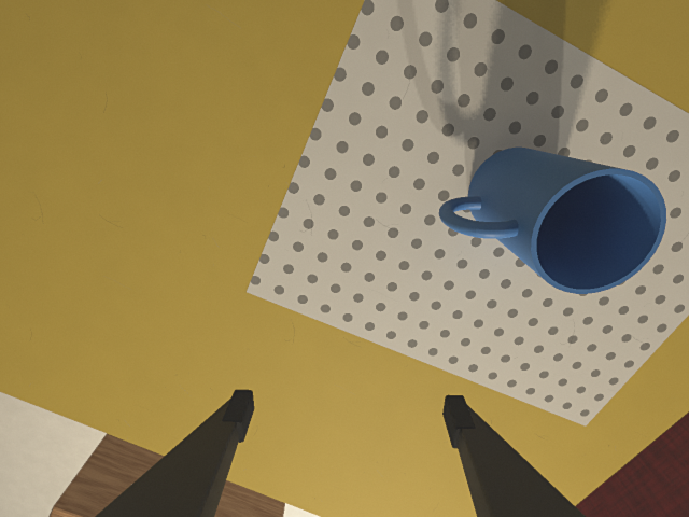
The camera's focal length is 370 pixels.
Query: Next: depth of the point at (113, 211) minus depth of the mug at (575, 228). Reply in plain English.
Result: It's 4.7 centimetres deeper.
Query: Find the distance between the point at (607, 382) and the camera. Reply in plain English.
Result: It's about 38.3 centimetres away.
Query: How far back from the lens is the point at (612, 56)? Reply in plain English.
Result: 27.3 centimetres, roughly.
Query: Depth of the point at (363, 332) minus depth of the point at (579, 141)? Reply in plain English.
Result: The gap is 6.6 centimetres.
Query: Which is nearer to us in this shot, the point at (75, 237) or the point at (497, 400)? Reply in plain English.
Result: I'd say the point at (75, 237).
